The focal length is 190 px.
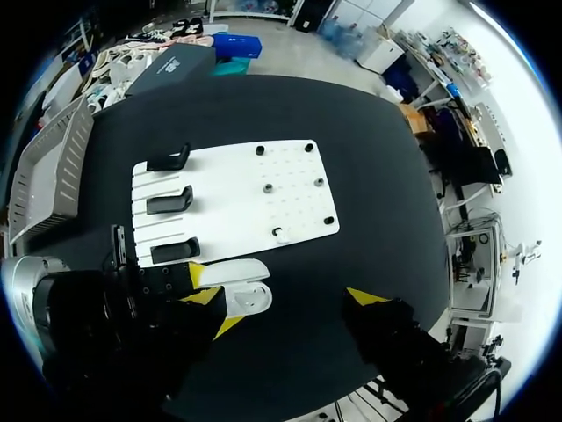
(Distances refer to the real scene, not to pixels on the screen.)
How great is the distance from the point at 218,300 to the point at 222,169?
0.629ft

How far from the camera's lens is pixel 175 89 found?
247 mm

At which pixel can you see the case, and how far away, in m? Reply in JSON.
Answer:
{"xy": [242, 287], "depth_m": 0.122}

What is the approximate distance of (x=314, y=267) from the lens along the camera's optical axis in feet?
0.87

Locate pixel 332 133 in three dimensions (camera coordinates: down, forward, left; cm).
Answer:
(-16.8, 31.8, -9.1)

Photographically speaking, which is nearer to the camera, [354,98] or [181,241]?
[181,241]

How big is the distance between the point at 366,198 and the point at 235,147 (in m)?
0.24

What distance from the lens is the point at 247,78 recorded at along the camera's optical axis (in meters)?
0.29

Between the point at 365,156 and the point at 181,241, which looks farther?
the point at 365,156

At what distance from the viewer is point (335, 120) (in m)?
0.33

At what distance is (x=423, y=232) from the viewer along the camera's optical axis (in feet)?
1.17

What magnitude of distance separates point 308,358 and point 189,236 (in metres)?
0.26

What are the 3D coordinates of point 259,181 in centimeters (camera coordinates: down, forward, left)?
(-5.5, 25.3, 3.5)

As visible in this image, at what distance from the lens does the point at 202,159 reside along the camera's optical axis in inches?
9.25

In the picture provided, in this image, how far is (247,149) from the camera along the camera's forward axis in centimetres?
25.6

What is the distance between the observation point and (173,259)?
18.8 centimetres

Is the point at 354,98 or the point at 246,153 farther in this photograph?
the point at 354,98

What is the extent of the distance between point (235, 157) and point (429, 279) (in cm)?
50.9
